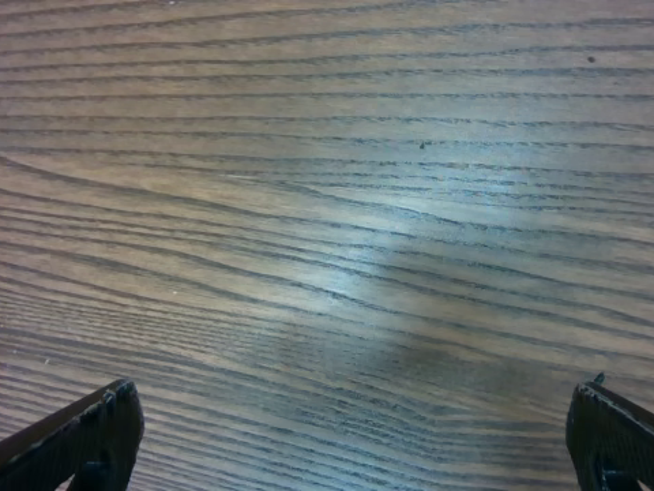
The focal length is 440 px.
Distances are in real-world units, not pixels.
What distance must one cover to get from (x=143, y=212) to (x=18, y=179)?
6.0 cm

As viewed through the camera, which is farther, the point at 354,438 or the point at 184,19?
the point at 184,19

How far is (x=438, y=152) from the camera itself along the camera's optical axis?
15.9 cm

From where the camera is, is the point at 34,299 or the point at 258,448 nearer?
the point at 258,448

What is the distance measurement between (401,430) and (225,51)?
0.159 meters

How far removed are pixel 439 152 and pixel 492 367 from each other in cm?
7.9

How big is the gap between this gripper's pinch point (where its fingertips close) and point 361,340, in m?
0.066

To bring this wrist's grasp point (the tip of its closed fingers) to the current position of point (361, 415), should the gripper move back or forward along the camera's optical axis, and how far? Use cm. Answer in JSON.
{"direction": "forward", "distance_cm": 6.5}

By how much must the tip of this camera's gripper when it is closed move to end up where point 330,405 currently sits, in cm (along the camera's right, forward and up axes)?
(-0.4, 6.7, -2.4)

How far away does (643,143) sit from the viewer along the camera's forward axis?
145 millimetres

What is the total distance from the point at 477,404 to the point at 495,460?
2.0 centimetres

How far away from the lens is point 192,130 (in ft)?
0.584

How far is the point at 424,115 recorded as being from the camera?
160 millimetres

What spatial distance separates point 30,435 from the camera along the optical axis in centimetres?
7.1

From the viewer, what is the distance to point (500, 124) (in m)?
0.155

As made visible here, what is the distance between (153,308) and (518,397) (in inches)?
5.51

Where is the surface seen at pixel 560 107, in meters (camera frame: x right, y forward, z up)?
(0.083, 0.151, 0.049)

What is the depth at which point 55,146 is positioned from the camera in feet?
0.623

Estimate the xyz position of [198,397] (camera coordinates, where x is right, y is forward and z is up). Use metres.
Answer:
(-0.049, 0.172, -0.058)

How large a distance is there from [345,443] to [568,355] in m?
0.085

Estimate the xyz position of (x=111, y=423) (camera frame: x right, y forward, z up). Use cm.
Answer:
(-4.1, 8.6, -3.4)

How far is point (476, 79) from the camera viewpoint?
157 mm

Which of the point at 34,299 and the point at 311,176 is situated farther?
the point at 34,299

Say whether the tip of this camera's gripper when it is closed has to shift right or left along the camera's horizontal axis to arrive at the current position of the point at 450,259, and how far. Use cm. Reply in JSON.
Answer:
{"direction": "right", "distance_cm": 3.9}

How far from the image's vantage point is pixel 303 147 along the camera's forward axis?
0.169 meters
